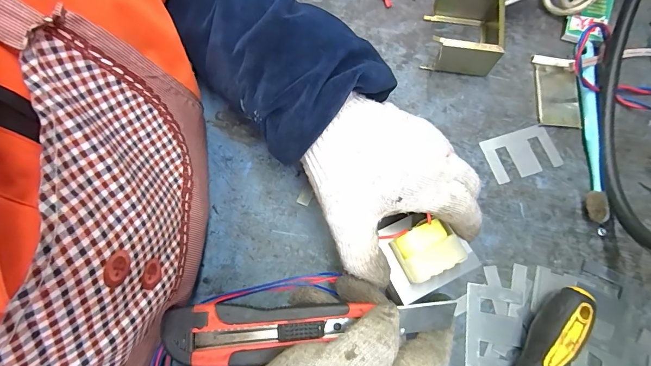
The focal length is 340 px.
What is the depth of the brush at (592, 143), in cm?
31.7
